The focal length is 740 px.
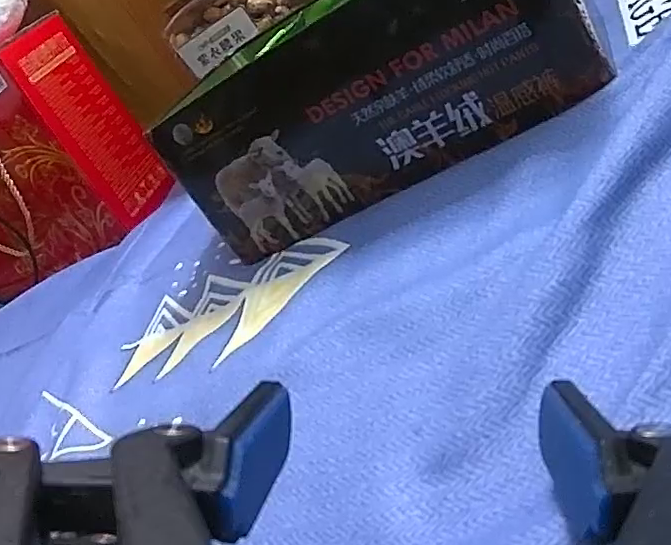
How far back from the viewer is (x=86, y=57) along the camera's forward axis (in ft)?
2.055

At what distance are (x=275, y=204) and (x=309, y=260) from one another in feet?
0.121

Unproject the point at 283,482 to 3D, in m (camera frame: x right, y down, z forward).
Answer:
(-0.017, 0.064, 0.221)

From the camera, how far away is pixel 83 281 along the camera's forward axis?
56.4cm

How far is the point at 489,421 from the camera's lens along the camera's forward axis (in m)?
0.185

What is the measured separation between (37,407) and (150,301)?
0.297 feet

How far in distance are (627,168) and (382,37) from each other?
0.122 m

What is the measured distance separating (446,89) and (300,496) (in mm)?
172

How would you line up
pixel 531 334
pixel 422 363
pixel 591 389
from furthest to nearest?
pixel 422 363 → pixel 531 334 → pixel 591 389

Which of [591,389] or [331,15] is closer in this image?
[591,389]

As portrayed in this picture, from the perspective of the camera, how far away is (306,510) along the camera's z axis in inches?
8.09

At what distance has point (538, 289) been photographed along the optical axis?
0.666 ft

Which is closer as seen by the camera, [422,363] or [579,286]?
[579,286]

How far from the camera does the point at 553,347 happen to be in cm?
19.0

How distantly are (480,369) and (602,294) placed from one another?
39 mm

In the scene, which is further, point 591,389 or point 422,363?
point 422,363

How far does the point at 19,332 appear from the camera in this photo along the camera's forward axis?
0.563m

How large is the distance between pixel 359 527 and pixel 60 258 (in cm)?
52.7

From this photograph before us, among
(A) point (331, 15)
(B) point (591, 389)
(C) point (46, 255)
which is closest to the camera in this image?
(B) point (591, 389)

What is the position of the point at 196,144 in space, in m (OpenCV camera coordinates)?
(-0.066, -0.059, 0.342)

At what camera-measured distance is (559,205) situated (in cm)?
23.3

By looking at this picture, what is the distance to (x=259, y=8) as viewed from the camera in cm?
50.9

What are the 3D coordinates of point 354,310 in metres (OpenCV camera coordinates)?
(0.007, 0.014, 0.270)
